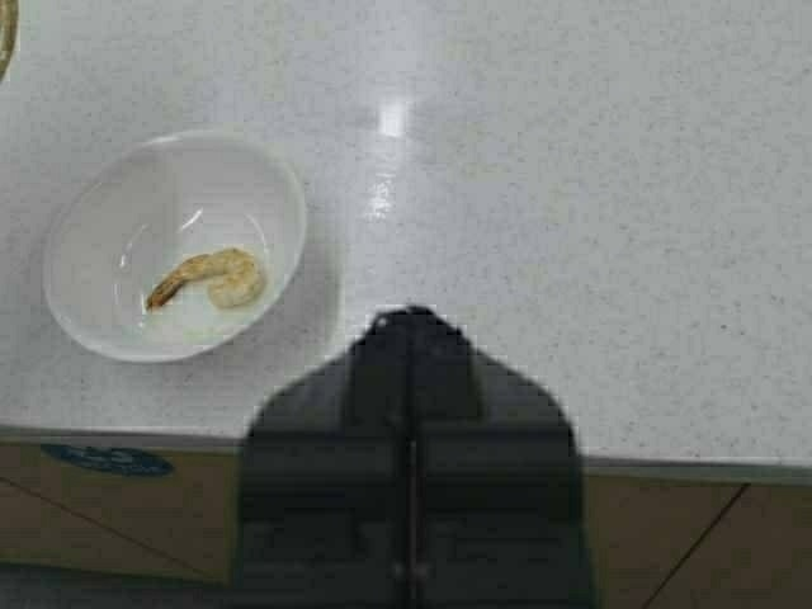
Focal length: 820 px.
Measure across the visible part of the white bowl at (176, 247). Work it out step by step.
True size ≈ 13.9 cm
Edges: (64, 328), (288, 168)
Size in pixels = √((288 − 64)² + (328 − 168)²) = 275 px
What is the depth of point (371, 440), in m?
0.085
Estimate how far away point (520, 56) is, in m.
0.507
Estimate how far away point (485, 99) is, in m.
0.494
